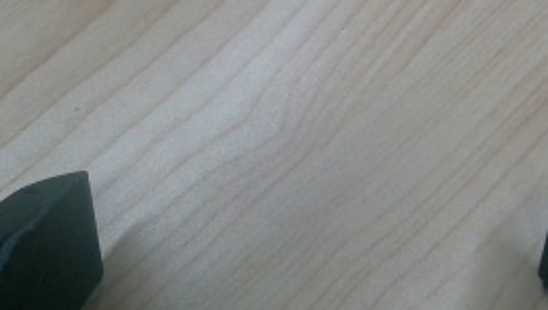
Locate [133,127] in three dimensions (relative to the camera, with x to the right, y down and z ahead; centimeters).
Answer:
(-3.5, -0.7, 11.5)

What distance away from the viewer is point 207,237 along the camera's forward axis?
0.10 metres

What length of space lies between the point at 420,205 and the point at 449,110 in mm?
28

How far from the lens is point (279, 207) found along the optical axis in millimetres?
105

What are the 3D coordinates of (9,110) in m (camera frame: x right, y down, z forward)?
(-0.067, -0.011, 0.117)

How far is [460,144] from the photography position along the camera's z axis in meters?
0.11

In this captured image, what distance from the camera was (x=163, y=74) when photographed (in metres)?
0.12

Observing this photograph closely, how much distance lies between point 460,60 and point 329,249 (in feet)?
0.21

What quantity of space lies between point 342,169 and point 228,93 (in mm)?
35

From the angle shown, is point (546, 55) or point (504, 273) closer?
point (504, 273)

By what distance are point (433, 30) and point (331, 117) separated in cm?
4.1

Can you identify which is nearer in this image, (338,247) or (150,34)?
(338,247)

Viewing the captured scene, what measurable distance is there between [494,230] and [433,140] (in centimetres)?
2.6

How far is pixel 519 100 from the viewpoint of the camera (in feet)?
0.39

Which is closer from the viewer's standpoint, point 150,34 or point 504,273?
point 504,273

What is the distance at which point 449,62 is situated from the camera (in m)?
0.12

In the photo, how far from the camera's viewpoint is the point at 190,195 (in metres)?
0.11

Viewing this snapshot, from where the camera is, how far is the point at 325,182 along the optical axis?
4.24 inches

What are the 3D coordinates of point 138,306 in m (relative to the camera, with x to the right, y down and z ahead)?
(-0.029, 0.032, 0.095)

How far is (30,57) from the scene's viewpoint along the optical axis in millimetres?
124
